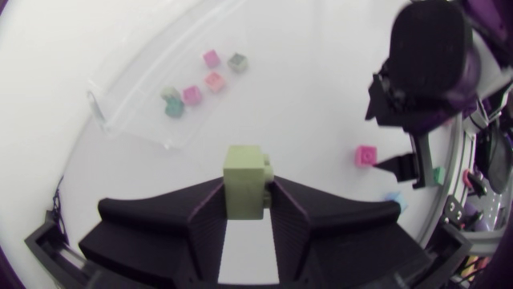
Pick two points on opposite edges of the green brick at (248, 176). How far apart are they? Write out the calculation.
Actual size ≈ 4.3 cm
Endpoints: (248, 145), (248, 219)
Size in pixels = 219 - 145 = 74 px
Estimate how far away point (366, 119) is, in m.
0.241
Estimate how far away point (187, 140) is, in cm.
33.3
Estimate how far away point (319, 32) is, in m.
0.370
